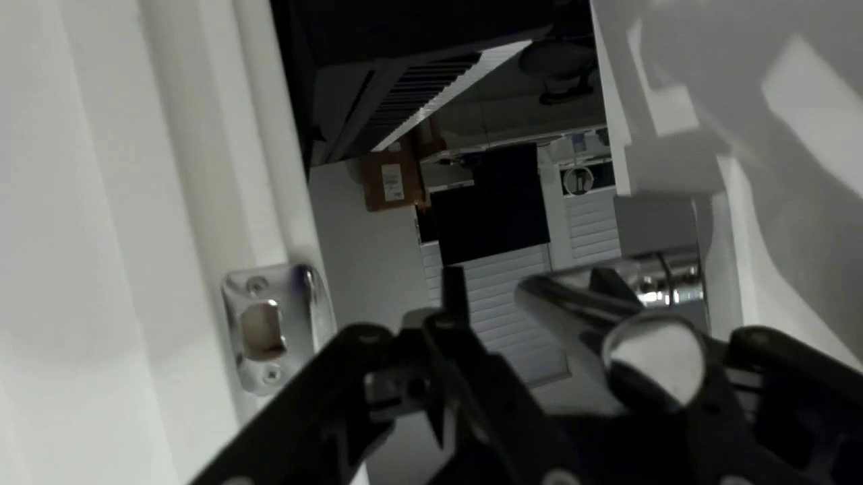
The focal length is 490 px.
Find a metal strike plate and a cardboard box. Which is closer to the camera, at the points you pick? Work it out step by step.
Metal strike plate: pixel (297, 304), depth ≈ 22.0 cm
Cardboard box: pixel (394, 175), depth ≈ 300.7 cm
Depths: 22.0 < 300.7
Closer: metal strike plate
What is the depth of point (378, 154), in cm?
296.7
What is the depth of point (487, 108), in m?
2.929
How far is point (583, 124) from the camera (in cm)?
311.7
